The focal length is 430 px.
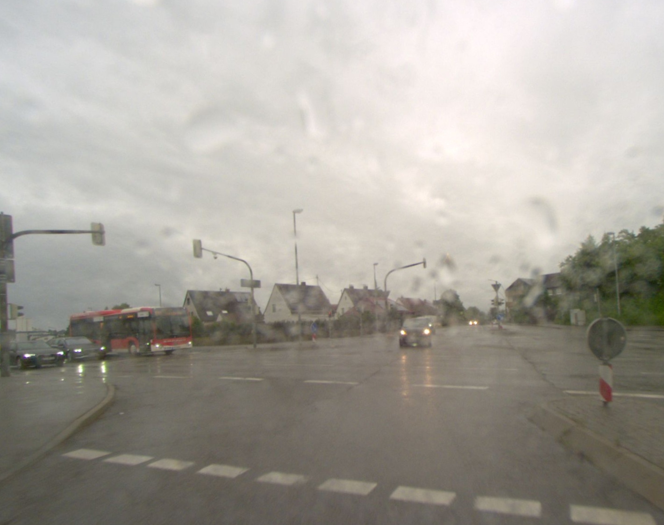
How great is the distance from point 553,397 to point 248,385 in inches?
293

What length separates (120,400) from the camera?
997cm

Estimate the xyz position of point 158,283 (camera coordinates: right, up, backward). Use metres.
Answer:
(-21.88, -3.03, -58.30)

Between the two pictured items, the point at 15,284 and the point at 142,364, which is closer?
the point at 15,284

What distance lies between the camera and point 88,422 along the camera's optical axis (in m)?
7.32

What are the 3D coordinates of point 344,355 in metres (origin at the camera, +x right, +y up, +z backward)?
(0.64, -4.17, -18.73)

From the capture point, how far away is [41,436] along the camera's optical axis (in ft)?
21.2

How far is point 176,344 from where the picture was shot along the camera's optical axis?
27.1 meters

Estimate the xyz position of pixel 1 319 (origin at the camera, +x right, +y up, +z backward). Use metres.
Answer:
(-12.13, -2.28, -17.37)

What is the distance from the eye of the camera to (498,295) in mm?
34047

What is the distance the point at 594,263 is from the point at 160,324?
41259 mm

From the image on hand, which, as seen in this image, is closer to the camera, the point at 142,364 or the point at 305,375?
the point at 305,375

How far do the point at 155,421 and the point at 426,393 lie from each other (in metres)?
5.11

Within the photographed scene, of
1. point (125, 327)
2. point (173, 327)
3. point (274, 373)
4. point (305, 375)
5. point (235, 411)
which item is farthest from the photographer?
point (125, 327)

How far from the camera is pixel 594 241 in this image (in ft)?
145

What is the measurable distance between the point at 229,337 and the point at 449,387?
4216cm

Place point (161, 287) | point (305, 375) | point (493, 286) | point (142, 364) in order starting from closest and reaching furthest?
point (305, 375)
point (142, 364)
point (493, 286)
point (161, 287)

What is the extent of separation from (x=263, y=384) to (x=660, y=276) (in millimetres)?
36405

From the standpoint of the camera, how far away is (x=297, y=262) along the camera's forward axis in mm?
25763

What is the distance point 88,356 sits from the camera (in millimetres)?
26513

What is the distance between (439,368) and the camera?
12.5m

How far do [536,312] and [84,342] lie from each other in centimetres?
5408

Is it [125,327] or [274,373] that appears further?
[125,327]
